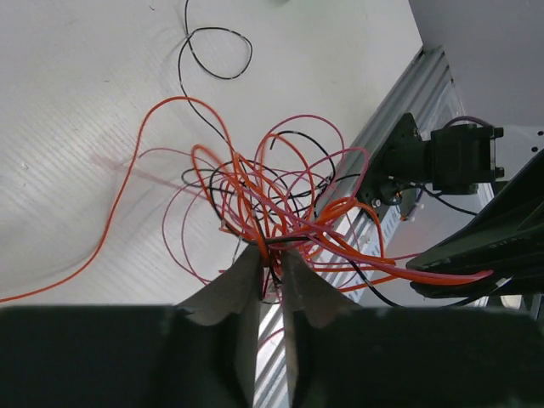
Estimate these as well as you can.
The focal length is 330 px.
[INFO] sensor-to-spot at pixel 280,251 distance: 12.8cm
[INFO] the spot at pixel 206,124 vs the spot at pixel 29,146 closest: the spot at pixel 29,146
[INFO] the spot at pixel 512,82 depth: 62.1cm
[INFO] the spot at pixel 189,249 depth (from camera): 30.3cm
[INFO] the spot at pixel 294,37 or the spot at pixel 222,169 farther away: the spot at pixel 294,37
